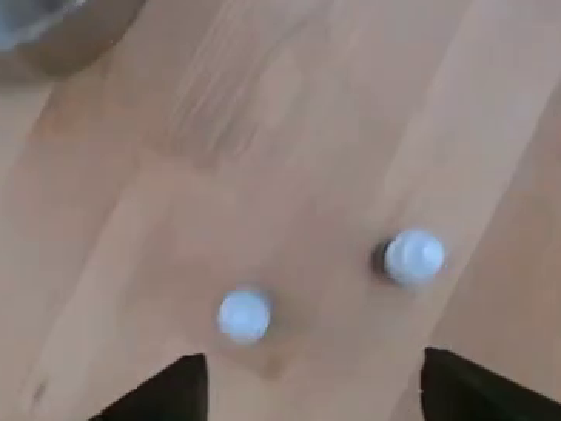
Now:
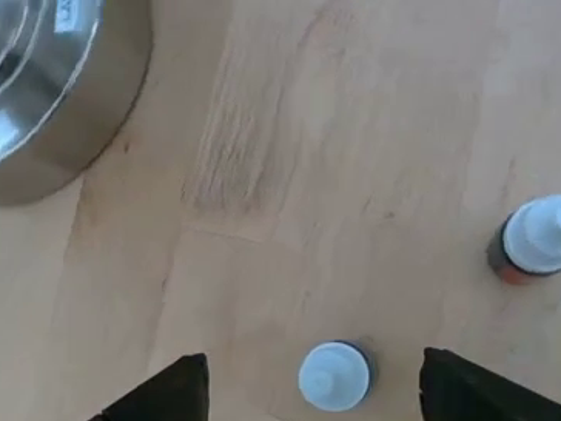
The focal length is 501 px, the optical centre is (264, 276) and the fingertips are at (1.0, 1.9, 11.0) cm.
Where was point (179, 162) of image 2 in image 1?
[151, 103]
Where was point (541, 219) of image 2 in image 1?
[411, 251]
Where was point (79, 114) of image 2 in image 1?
[73, 34]
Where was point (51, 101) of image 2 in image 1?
[51, 14]
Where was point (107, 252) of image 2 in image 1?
[63, 161]
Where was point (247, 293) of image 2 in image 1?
[185, 234]
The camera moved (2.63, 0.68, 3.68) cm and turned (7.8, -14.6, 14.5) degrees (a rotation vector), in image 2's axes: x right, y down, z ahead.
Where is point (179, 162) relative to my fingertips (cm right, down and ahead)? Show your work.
Match in image 1: (151, 103)
Lens distortion: small
Corrected for the turn = (151, 103) rotated by (-7.8, 14.6, -14.5) degrees = (252, 196)
Parallax in x = 252 - 179 = 73 px
Pixels from centre = 252 - 264 = -12 px
Depth = (focal length · move right - pixels from centre · move ahead) / parallax = (501 · 2.63 - (-12) · 3.68) / 73 = (1317.63 - (-44.16)) / 73 = 1361.79 / 73 = 18.7 cm
Right of the camera = (x - centre x) · depth / focal length = (179 - 264) · 18.7 / 501 = -3.2 cm
Down from the camera = (y - centre y) · depth / focal length = (162 - 276) · 18.7 / 501 = -4.3 cm
Offset = (right, down, depth) - fingertips = (-3.2, -4.3, 18.7) - (1.0, 1.9, 11.0) = (-4.2, -6.2, 7.7) cm
Would the fingertips close on that exact spot? no
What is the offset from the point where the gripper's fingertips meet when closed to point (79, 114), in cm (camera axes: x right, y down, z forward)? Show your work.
Match in image 1: (73, 34)
Lens distortion: small
Corrected for the turn = (73, 34) rotated by (-7.8, 14.6, -14.5) degrees = (174, 160)
Parallax in x = 174 - 79 = 95 px
Pixels from centre = 174 - 264 = -90 px
Depth = (focal length · move right - pixels from centre · move ahead) / parallax = (501 · 2.63 - (-90) · 3.68) / 95 = (1317.63 - (-331.2)) / 95 = 1648.83 / 95 = 17.4 cm
Right of the camera = (x - centre x) · depth / focal length = (79 - 264) · 17.4 / 501 = -6.4 cm
Down from the camera = (y - centre y) · depth / focal length = (114 - 276) · 17.4 / 501 = -5.6 cm
Offset = (right, down, depth) - fingertips = (-6.4, -5.6, 17.4) - (1.0, 1.9, 11.0) = (-7.4, -7.5, 6.4) cm
Would the fingertips close on that exact spot? no
